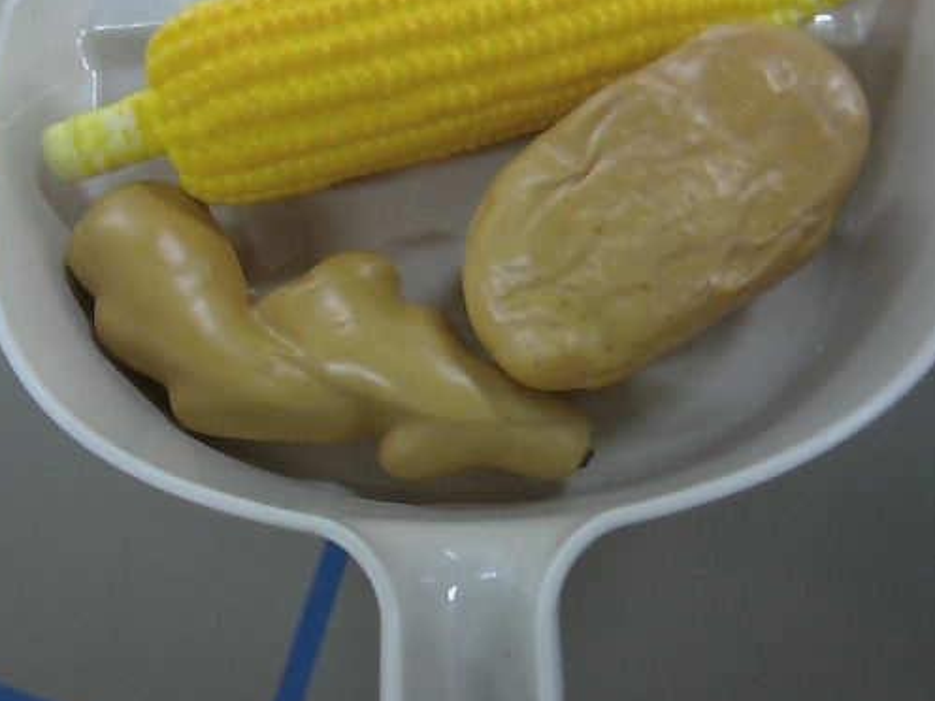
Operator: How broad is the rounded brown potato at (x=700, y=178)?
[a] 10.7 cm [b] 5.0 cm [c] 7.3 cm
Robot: b
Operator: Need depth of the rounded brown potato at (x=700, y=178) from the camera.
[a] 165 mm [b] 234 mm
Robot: a
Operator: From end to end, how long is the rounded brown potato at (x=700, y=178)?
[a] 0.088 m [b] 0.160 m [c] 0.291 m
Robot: a
